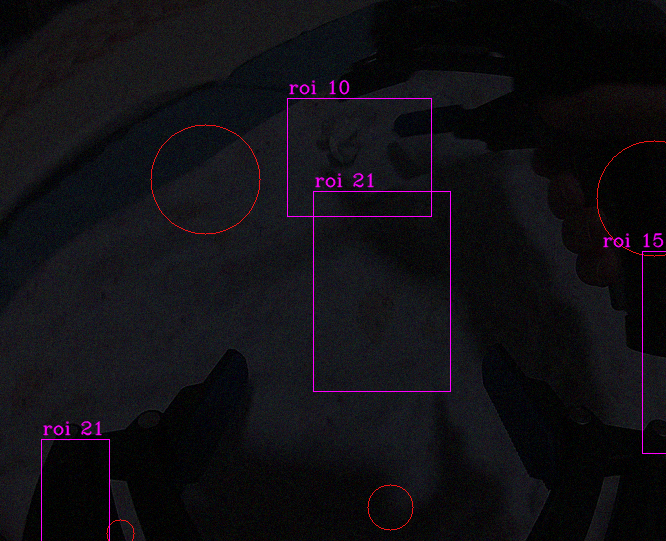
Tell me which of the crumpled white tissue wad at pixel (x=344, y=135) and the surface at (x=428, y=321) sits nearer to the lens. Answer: The surface at (x=428, y=321).
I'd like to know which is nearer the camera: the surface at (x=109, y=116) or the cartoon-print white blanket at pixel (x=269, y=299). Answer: The cartoon-print white blanket at pixel (x=269, y=299).
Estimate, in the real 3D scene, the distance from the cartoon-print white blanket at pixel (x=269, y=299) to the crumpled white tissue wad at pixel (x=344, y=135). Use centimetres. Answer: 14.0 centimetres.
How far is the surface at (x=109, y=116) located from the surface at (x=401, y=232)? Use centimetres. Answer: 26.2 centimetres.
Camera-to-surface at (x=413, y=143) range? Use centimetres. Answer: 23.8 centimetres.
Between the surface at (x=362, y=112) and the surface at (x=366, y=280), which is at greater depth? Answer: The surface at (x=362, y=112).
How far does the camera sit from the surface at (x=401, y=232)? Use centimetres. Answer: 20.2 centimetres.
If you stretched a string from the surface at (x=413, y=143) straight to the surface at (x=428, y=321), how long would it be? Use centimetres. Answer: 14.4 centimetres.
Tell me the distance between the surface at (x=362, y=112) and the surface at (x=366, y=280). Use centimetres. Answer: 15.1 centimetres.
